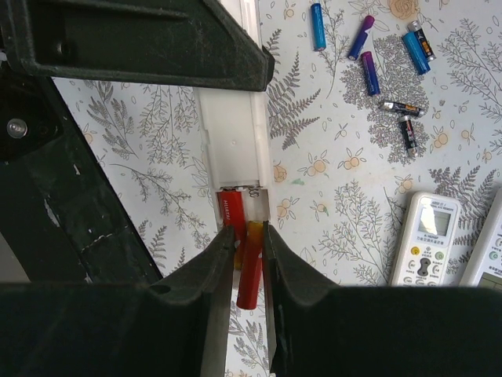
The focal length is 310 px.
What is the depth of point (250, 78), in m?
0.114
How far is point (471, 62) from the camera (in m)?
0.313
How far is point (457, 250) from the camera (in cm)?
32.4
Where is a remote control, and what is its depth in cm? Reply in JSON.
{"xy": [429, 227], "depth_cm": 29.9}
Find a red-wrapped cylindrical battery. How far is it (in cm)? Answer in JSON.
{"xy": [252, 265], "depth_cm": 14.2}
